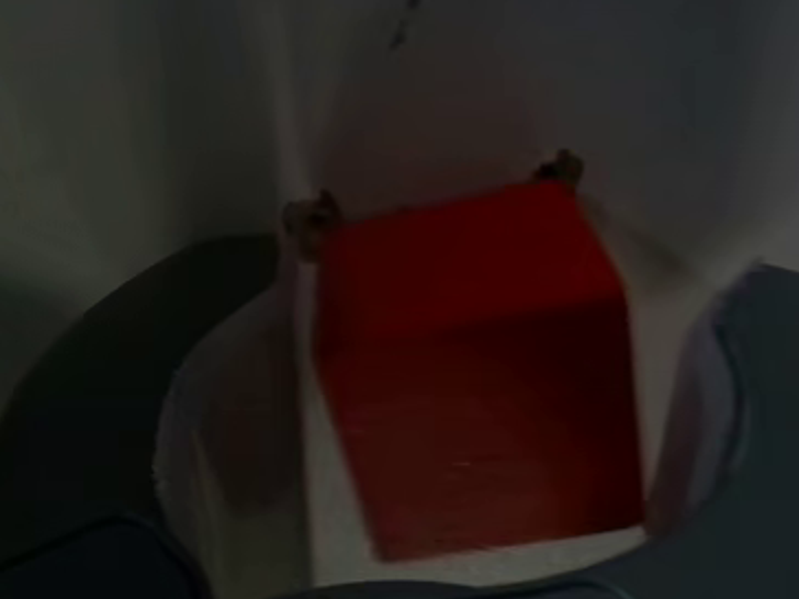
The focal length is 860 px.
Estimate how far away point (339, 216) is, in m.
0.140
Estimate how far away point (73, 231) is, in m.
0.146
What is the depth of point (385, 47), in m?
0.126
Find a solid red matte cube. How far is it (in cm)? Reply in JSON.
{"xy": [473, 334], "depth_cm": 10.6}
